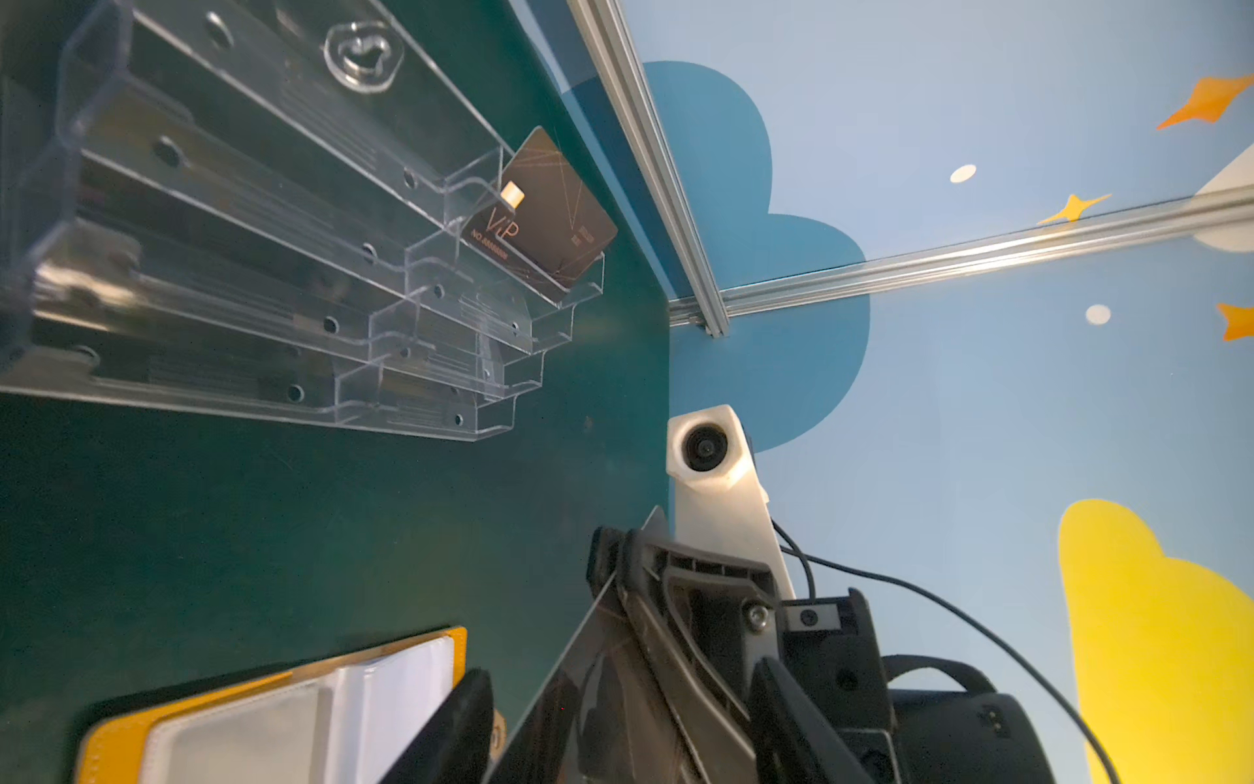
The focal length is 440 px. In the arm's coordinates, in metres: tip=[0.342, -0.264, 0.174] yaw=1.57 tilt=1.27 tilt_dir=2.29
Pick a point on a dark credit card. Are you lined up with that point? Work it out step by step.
Dark credit card: pixel (546, 240)
Spot straight below the gripper: (184, 637)
Offset right in the picture ≈ 0.079 m
Offset up in the picture ≈ 0.170 m
Picture right, in the arm's axes = (cos(yaw), sin(yaw)) = (cos(1.57), sin(1.57)) = (0.001, 1.000)
Picture up, in the arm's axes = (-sin(yaw), cos(yaw)) = (-1.000, 0.001)
Move = offset right × picture right + offset up × picture up = 0.079 × (0.001, 1.000) + 0.170 × (-1.000, 0.001) = (-0.170, 0.079) m
New position = tip + move = (0.342, -0.264) + (-0.170, 0.079) = (0.172, -0.185) m
Length of the move = √((-0.170)² + 0.079²) = 0.187 m
Lined up (within 0.02 m)? 0.187 ≥ 0.02, so no
